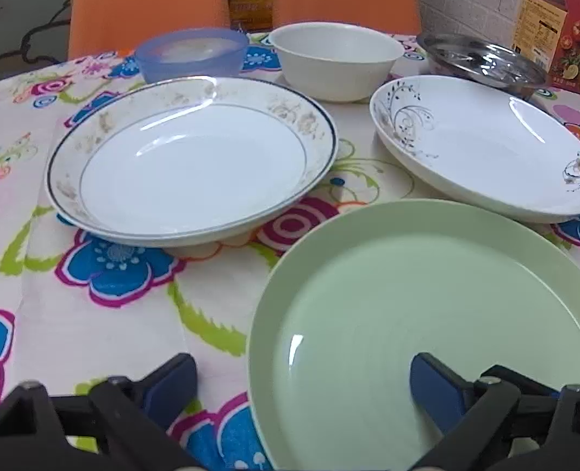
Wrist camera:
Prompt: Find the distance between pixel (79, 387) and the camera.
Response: roughly 0.147 m

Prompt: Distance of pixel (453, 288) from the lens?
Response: roughly 0.193 m

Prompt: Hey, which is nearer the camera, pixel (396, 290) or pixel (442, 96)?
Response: pixel (396, 290)

